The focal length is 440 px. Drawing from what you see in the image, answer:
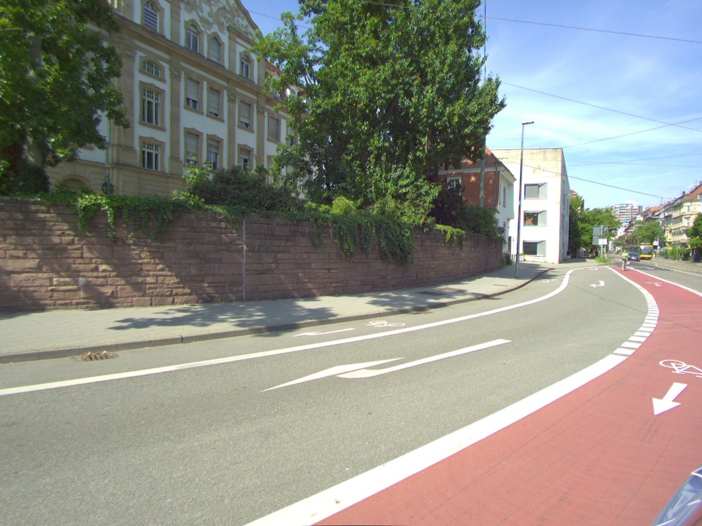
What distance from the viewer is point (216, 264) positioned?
11.4 meters

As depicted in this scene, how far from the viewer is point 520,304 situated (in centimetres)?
1333

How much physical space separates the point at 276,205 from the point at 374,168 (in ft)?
29.5

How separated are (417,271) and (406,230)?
204 centimetres

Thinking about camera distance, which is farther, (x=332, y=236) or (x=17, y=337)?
(x=332, y=236)

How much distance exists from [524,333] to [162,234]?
847cm

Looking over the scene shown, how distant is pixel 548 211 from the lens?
53341 mm

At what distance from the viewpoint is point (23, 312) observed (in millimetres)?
9354

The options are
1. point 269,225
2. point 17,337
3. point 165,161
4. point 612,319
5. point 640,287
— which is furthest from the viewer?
point 165,161

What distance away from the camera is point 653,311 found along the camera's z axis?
455 inches

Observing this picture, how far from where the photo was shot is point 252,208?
1199cm

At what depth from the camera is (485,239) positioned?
1066 inches

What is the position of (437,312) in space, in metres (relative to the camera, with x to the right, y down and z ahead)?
(2.30, 1.27, 11.57)

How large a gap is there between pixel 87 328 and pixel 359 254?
8.42 m

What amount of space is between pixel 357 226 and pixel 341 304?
337cm

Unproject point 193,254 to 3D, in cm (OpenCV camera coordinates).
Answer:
(-399, -20, 1108)

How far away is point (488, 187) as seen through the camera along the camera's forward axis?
34.4 meters

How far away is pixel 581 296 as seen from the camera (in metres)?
15.8

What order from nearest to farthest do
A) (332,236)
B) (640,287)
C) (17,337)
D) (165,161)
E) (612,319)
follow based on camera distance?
(17,337), (612,319), (332,236), (640,287), (165,161)

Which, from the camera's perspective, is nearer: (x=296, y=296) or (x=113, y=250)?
(x=113, y=250)

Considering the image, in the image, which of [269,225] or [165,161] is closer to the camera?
[269,225]

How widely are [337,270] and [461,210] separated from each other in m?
13.9

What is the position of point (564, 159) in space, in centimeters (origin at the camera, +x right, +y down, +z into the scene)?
(2580, -1204, 5223)
